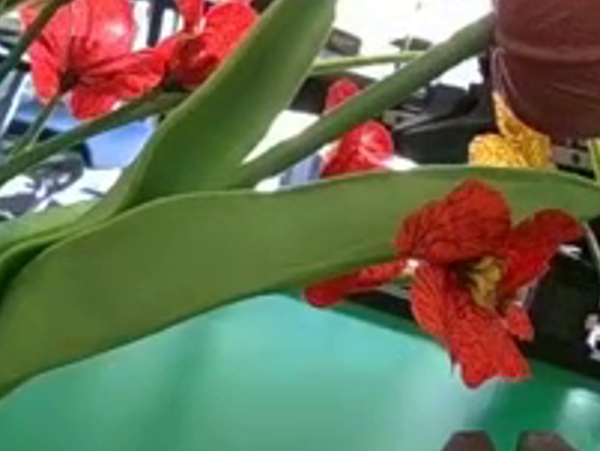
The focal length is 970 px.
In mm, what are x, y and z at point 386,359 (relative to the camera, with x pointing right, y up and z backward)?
(59, -92, -650)

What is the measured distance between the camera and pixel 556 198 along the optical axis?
14.3 centimetres

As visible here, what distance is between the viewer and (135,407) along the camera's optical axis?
0.501 meters

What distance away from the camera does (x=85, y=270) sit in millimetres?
148

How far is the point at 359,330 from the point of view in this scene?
0.688m

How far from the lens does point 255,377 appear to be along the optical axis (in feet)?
1.878

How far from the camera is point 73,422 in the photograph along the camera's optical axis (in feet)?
1.552

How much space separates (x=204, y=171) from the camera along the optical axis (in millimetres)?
156

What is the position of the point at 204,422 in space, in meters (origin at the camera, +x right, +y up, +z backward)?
(-0.049, -0.103, -0.503)

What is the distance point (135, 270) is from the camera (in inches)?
5.75

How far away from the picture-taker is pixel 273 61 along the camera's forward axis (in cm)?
15.5

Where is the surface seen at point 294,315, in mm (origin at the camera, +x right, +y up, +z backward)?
(-3, -64, -689)
